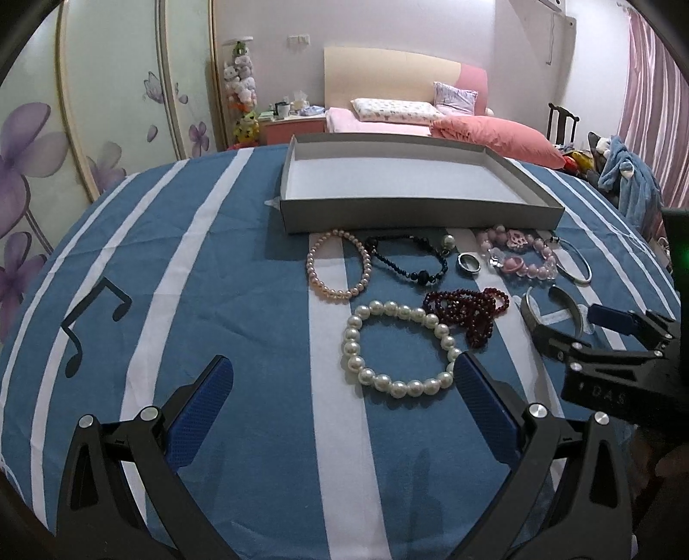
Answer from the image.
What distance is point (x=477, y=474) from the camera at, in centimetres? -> 9.8 centimetres
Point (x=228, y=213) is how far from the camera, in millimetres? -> 254 millimetres
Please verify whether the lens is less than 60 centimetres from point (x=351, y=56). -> No
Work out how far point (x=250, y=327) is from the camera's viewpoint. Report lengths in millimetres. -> 162 millimetres
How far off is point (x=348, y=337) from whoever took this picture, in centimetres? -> 15.4 centimetres
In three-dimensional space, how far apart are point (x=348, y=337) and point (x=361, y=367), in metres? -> 0.021 metres
